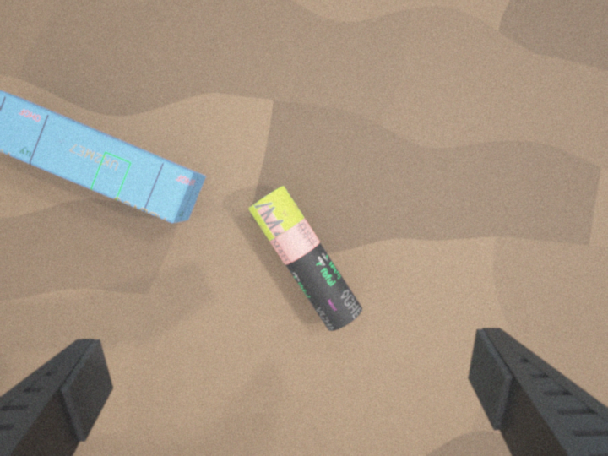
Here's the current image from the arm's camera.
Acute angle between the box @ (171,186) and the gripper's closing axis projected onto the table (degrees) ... 25
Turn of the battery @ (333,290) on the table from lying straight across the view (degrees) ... 57
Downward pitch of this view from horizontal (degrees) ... 86
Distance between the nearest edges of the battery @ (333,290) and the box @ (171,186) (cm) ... 2.4
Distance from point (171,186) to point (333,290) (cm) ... 7.9
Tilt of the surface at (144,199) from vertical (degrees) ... 90
